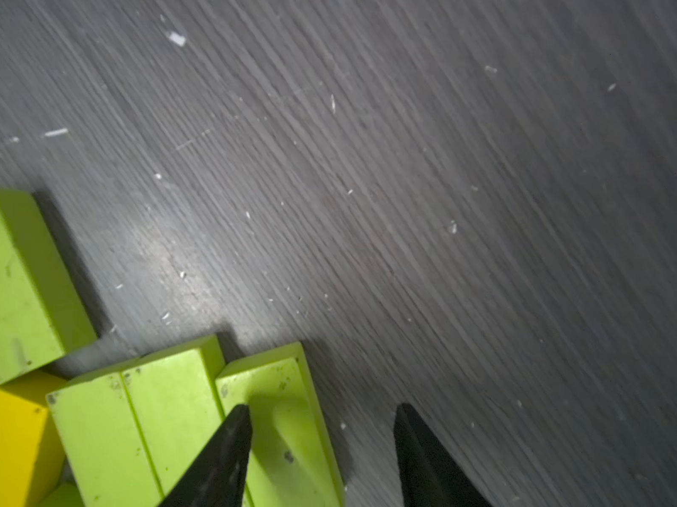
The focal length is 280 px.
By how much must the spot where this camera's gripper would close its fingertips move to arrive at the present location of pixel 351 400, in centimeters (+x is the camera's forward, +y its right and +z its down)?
(1.2, 0.7, 0.0)

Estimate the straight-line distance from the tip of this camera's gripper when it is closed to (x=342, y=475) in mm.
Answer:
32

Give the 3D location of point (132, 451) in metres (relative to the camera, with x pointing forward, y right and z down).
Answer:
(0.094, -0.070, 0.063)

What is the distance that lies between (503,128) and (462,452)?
11.0 centimetres

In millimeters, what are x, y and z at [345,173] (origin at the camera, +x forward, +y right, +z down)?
(101, 2, -26)

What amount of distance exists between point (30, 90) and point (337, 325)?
0.139 meters

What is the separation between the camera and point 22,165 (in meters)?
0.103

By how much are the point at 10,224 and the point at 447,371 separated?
160 millimetres

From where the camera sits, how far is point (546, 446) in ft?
0.349

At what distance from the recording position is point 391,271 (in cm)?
10.3

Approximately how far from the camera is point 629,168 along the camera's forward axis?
0.100 meters

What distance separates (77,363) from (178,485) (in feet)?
0.269

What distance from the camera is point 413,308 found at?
10.4cm

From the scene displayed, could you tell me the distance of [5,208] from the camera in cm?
9.3

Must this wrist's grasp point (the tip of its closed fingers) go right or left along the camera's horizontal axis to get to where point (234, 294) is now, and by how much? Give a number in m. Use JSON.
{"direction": "left", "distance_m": 0.036}

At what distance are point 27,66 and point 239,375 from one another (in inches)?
5.14

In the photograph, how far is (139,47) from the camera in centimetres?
10.0

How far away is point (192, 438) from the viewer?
0.308 feet

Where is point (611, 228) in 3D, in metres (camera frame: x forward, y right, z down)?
(0.101, 0.094, -0.008)

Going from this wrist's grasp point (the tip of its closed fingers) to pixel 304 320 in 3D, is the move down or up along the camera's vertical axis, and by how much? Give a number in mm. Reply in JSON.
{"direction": "up", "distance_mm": 28}

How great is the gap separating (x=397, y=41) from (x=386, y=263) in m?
0.071

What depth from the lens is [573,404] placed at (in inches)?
4.15
